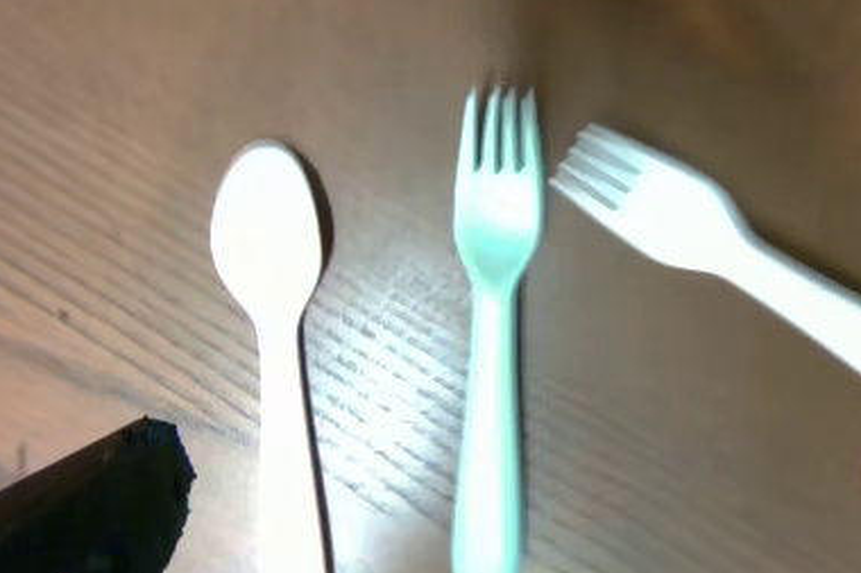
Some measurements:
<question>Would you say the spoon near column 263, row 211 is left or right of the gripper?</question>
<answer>left</answer>
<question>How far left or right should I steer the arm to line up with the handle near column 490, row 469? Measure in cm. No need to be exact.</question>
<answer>1 centimetre to the left</answer>
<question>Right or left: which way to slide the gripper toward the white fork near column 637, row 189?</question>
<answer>right</answer>
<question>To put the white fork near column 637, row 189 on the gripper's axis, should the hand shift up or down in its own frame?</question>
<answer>down</answer>
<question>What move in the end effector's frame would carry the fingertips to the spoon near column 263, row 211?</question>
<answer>left: 8.0 centimetres, down: 3.0 centimetres, forward: 13.0 centimetres</answer>
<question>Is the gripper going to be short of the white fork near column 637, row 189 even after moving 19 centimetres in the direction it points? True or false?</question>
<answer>false</answer>
